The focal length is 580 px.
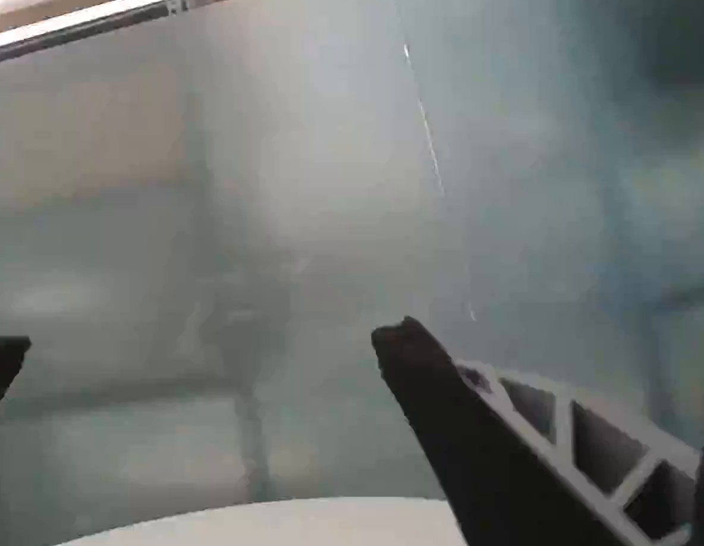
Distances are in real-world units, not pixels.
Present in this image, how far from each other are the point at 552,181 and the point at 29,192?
106.6cm

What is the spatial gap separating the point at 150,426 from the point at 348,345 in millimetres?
423

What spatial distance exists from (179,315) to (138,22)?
668 mm

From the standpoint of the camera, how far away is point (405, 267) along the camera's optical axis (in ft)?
3.736

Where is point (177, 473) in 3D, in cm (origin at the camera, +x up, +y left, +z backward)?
(-40.2, 32.6, -112.4)

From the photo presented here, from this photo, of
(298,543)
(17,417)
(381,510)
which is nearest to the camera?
(298,543)

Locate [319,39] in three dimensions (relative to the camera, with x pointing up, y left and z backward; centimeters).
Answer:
(47.8, 5.0, -116.1)

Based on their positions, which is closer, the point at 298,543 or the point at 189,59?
the point at 298,543

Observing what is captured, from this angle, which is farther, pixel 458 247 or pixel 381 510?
pixel 458 247

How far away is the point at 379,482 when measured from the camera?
3.702ft

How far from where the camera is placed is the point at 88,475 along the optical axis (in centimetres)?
111.8

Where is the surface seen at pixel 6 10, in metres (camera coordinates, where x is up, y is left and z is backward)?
(0.635, 0.813, -1.182)

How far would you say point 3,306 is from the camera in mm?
1120

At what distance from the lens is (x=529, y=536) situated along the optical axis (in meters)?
0.079

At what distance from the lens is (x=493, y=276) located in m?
1.139

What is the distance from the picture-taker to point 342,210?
44.97 inches

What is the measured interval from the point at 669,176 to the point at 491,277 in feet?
1.287

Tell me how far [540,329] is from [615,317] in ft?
0.456

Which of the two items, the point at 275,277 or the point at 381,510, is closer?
the point at 381,510

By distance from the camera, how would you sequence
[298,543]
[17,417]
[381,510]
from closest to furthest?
[298,543] < [381,510] < [17,417]

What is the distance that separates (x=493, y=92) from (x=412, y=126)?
16.8 cm

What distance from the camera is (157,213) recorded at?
3.733 ft

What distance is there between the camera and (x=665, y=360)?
1.138m
